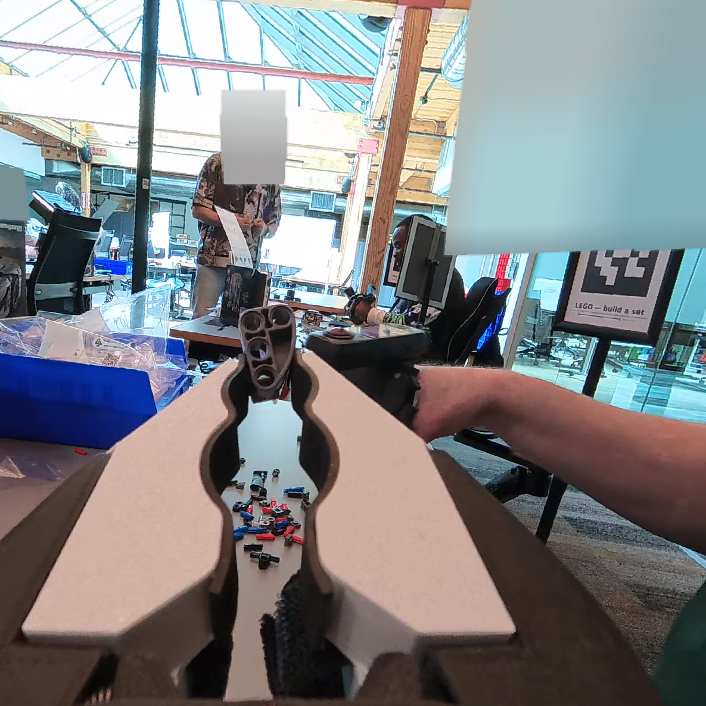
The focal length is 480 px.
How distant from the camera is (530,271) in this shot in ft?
14.332

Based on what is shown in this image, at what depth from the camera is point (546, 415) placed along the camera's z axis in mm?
448

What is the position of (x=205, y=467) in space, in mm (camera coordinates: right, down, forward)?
(-28, 22, 85)

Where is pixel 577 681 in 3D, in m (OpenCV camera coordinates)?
(0.026, 0.040, 0.059)

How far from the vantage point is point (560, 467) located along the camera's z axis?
453 millimetres

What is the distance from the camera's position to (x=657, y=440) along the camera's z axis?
43.2cm

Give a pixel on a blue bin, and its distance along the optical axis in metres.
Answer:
(28,392), 0.469 metres

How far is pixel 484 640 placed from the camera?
62 mm

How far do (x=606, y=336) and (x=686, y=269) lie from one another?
383.9 centimetres

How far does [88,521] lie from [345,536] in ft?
0.138

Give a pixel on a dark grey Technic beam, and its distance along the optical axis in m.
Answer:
[265,353], 0.136 m

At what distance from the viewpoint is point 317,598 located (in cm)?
6.7

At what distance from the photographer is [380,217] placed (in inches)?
168.29

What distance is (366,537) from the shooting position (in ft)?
0.245
